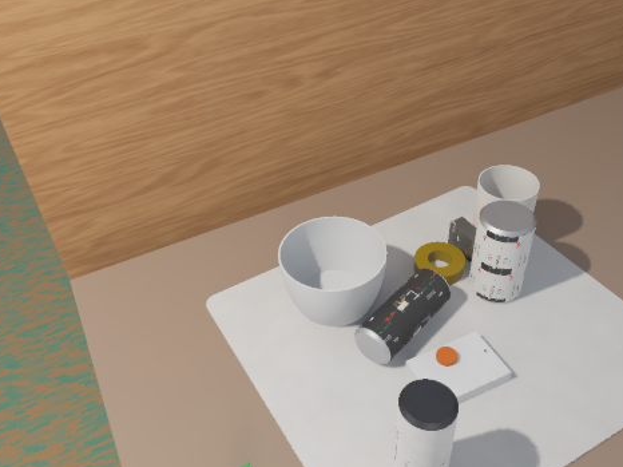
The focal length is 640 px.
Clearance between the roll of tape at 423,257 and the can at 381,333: 1.6 cm
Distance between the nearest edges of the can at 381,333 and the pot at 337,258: 1.3 cm
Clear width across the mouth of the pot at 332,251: 13.0 cm
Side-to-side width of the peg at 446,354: 2.4 cm
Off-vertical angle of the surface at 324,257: 17°
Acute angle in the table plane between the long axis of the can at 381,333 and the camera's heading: 44°
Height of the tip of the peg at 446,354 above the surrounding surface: 0.6 cm
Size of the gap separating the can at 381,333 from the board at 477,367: 1.3 cm
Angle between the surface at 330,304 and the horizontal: 83°
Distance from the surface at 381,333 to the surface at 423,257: 17.3 cm
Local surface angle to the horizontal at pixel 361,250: 78°
